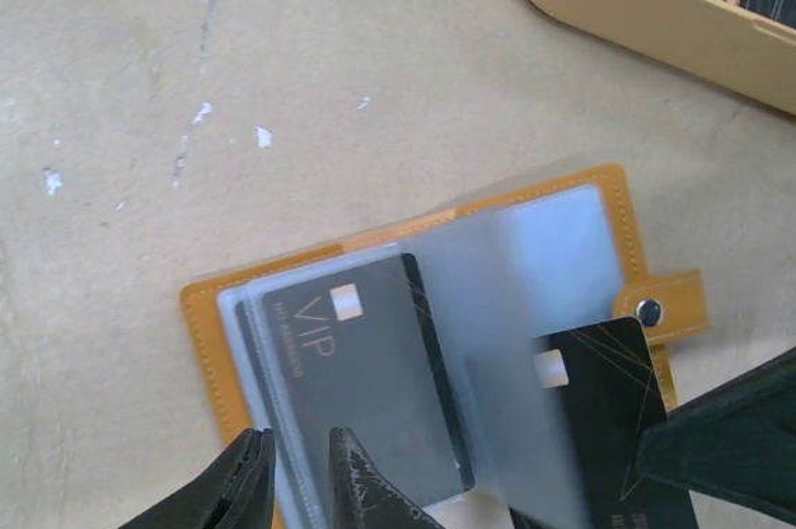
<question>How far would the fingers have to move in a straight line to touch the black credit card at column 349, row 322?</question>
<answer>60 mm</answer>
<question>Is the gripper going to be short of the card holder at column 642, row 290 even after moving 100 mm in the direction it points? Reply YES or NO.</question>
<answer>NO</answer>
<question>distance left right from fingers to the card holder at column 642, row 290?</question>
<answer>107 mm to the right</answer>
